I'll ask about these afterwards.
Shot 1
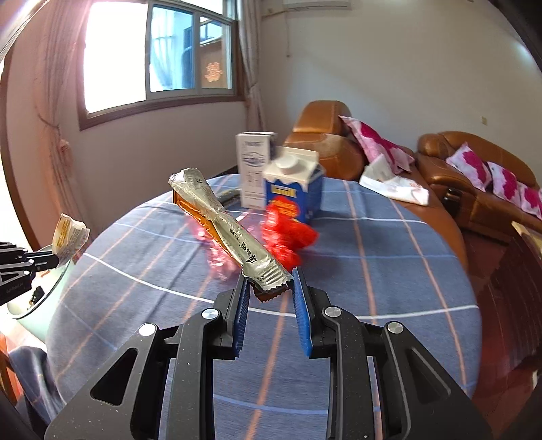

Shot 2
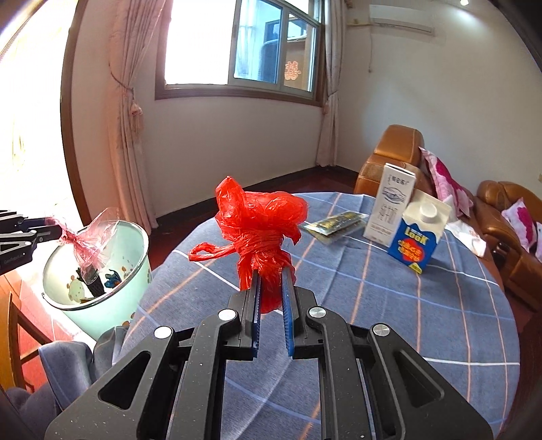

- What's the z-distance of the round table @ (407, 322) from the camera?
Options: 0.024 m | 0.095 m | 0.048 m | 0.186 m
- 0.186 m
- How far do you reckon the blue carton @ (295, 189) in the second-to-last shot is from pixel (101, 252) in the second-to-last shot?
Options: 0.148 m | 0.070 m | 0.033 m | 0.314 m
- 0.314 m
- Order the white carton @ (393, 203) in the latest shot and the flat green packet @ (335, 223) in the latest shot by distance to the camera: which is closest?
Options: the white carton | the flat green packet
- the white carton
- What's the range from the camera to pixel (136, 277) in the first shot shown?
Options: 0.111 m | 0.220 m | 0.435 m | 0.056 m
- 0.220 m
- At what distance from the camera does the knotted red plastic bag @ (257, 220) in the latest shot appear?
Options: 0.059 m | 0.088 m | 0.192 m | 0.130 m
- 0.130 m
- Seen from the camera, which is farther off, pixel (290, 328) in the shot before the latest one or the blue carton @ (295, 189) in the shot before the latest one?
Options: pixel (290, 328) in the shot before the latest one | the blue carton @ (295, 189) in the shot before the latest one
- the blue carton @ (295, 189) in the shot before the latest one
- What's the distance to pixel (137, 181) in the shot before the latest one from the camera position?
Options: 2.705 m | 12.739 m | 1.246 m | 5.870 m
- 1.246 m
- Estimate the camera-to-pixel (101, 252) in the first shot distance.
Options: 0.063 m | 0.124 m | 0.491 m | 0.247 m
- 0.247 m
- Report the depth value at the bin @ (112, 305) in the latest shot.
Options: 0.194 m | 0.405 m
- 0.194 m
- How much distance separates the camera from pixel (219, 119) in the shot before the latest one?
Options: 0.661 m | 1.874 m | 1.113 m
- 1.874 m
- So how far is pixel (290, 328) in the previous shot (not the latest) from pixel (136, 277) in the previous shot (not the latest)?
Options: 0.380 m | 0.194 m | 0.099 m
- 0.194 m
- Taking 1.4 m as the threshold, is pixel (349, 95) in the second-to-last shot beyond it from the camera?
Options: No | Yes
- Yes
